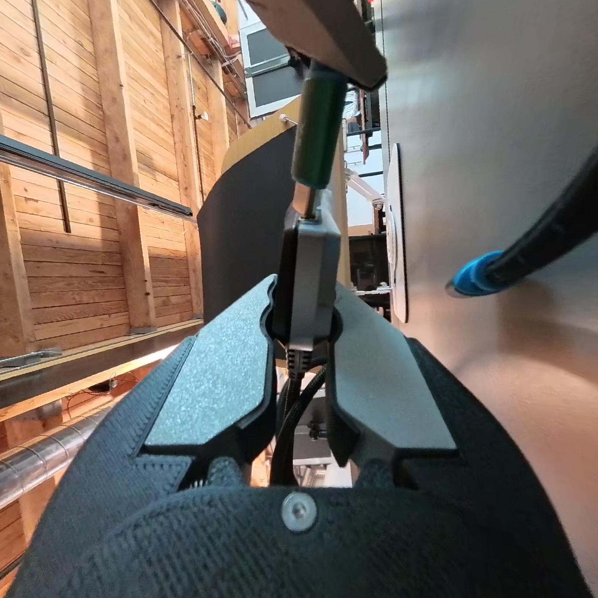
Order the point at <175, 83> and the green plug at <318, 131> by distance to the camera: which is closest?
The green plug at <318, 131>
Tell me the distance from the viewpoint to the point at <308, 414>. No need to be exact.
0.85 m
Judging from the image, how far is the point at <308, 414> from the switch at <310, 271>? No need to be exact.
0.84 m
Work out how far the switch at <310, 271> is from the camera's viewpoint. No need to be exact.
0.09 m
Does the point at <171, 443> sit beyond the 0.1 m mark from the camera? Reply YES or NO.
NO
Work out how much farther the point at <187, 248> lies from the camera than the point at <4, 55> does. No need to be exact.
2.15 m
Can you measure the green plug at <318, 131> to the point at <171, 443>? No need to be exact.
0.08 m
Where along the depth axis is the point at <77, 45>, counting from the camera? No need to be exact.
3.04 m
